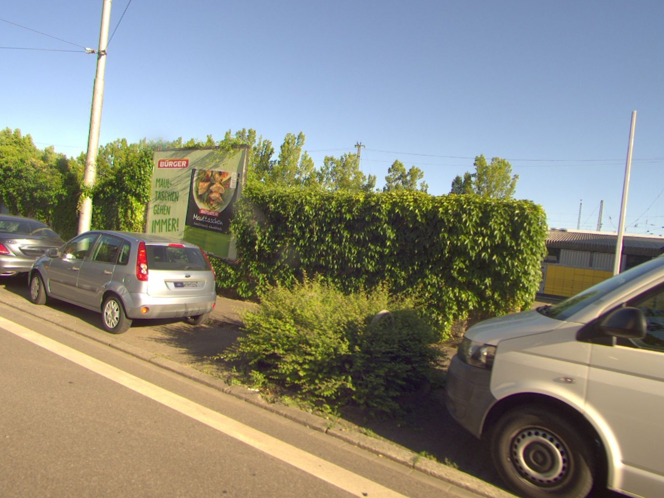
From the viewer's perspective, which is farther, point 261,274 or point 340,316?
point 261,274

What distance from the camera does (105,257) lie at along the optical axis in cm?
755

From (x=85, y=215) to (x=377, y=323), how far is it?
459 inches

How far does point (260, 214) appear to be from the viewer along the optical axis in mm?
9228

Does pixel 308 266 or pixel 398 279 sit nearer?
pixel 398 279

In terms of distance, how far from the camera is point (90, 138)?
1265cm

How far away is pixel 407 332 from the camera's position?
466cm

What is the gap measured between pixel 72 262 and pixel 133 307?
1.80 m

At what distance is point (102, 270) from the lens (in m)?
6.24

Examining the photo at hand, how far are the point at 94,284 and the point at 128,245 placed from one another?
2.52 feet

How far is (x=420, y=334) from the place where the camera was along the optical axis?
4.78 metres

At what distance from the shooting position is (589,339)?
110 inches

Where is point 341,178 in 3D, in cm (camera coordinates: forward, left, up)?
(3016, -70, 494)

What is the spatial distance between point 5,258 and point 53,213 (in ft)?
22.8

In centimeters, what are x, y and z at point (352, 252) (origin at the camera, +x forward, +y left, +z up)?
(795, -41, -7)

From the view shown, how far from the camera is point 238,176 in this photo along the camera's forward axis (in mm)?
9905

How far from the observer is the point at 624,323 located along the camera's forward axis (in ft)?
8.32

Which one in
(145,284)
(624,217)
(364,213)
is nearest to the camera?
(145,284)

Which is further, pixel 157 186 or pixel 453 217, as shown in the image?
pixel 157 186

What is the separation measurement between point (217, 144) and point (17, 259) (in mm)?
4728

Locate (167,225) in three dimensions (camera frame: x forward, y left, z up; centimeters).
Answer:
(1125, 448, 61)

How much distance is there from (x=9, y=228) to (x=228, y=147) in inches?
193

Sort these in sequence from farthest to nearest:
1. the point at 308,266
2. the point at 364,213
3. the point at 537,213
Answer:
the point at 308,266, the point at 364,213, the point at 537,213
